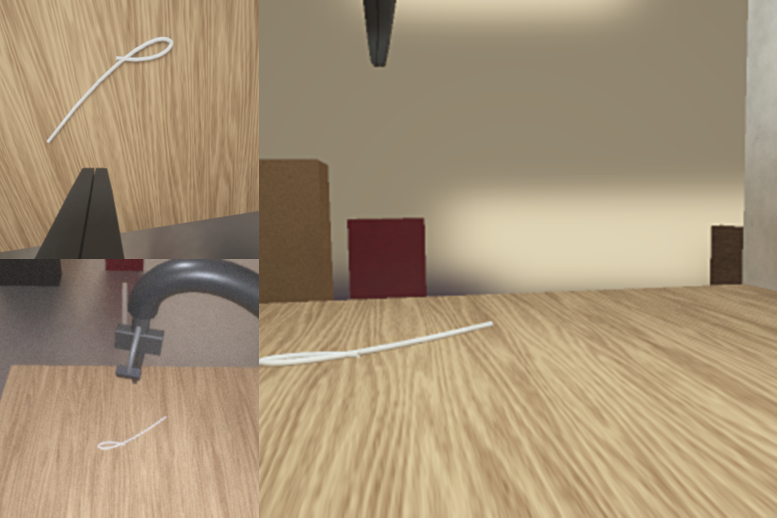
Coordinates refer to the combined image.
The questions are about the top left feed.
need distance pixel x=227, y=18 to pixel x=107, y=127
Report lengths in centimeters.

25.0 cm

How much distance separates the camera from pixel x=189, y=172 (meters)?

0.458 m

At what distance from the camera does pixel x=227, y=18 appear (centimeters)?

35.7 cm

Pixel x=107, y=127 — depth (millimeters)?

404 mm

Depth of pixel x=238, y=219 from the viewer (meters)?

1.612 m

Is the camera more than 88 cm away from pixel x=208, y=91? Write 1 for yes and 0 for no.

0

